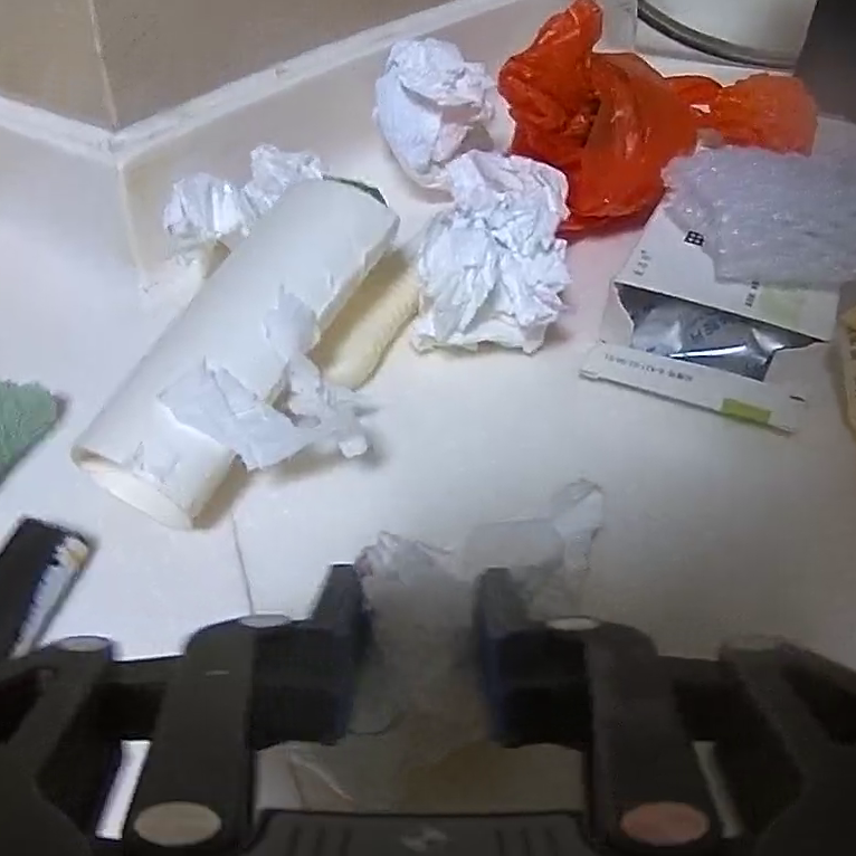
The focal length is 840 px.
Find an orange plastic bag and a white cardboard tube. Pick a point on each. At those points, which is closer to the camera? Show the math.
Orange plastic bag: at (601, 116), depth ≈ 27.4 cm
White cardboard tube: at (322, 238), depth ≈ 23.6 cm
Depths: 23.6 < 27.4
Answer: white cardboard tube
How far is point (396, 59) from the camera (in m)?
0.323
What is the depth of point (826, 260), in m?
0.237
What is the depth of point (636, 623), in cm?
18.6
